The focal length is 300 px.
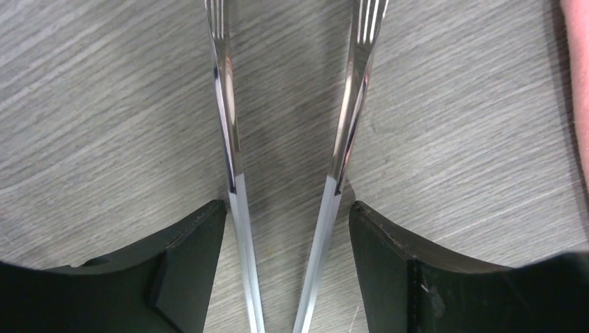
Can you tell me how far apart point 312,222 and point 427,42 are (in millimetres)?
98

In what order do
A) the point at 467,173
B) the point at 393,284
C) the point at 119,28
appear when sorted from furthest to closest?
the point at 467,173, the point at 119,28, the point at 393,284

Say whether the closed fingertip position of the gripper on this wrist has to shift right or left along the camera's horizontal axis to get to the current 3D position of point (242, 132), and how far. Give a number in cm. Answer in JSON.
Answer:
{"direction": "left", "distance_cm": 1.9}

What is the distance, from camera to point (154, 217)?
153 millimetres

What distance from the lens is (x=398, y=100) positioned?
0.135 meters

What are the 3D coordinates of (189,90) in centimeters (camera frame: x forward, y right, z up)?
(13.3, -4.5, 3.5)

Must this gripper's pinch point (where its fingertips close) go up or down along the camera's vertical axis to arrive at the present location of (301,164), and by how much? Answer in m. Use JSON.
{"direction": "up", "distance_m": 0.021}

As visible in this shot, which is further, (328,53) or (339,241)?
(339,241)

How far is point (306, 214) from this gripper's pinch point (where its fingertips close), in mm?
13

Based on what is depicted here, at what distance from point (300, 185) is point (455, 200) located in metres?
0.080

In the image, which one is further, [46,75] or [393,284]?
[46,75]

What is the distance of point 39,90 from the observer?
132mm

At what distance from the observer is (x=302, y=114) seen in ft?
0.450

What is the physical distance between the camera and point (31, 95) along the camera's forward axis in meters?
0.133

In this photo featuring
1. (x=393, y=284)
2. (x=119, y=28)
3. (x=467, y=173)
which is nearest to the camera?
(x=393, y=284)

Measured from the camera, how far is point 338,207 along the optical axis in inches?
6.01

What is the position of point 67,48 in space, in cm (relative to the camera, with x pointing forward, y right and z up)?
(12.6, -9.5, 5.2)

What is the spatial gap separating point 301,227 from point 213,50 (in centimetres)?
9.4

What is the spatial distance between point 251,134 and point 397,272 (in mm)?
87

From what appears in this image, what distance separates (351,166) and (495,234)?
0.292ft

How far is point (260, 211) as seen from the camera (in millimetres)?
153

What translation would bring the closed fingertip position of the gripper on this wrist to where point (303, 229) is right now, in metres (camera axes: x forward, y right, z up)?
(0.007, 0.010, -0.013)

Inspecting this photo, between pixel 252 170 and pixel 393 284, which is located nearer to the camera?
pixel 393 284

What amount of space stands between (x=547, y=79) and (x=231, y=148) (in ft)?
0.479

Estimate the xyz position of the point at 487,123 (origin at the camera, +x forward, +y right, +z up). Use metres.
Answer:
(0.139, 0.092, 0.022)

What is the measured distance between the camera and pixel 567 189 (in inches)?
5.93

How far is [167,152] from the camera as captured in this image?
14.2 cm
